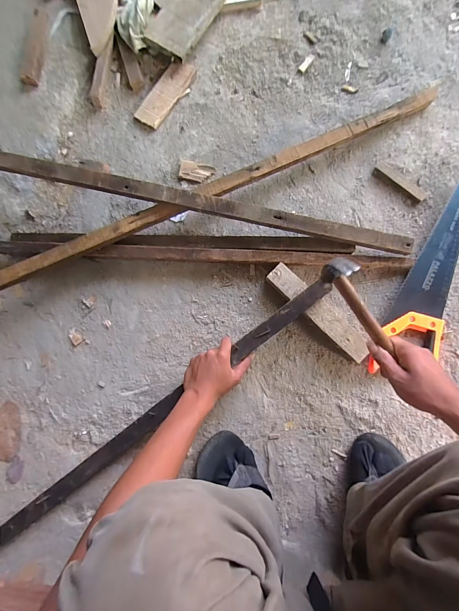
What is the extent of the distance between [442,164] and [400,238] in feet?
0.700

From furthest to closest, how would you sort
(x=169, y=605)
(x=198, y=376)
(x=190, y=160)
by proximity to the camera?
(x=190, y=160)
(x=198, y=376)
(x=169, y=605)

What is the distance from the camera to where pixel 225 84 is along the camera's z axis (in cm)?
67.8

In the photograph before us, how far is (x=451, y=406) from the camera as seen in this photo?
1.125 ft

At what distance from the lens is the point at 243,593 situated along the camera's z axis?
0.579 feet

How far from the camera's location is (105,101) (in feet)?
2.277

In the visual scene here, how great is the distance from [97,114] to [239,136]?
345 millimetres

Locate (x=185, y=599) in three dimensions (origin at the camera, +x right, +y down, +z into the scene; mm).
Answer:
(-23, 154, 149)

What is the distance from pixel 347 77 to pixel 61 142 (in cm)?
67.7

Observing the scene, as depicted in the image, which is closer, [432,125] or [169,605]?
[169,605]

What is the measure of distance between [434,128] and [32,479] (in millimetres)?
1104

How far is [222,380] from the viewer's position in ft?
1.655

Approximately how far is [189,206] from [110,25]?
495 millimetres

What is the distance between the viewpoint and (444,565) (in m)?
0.183

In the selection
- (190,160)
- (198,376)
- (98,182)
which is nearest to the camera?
(198,376)

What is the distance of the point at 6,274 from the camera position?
0.571 m

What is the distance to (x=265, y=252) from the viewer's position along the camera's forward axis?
580 millimetres

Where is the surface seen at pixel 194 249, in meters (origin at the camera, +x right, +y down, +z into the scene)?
(-0.070, -0.114, 0.585)

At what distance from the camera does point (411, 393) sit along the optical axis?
371 millimetres

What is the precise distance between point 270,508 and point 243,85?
2.816ft

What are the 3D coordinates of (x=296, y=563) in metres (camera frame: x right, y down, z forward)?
(0.122, 0.471, 0.519)

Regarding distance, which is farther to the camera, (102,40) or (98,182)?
(102,40)

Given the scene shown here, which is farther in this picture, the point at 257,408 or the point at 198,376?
the point at 257,408
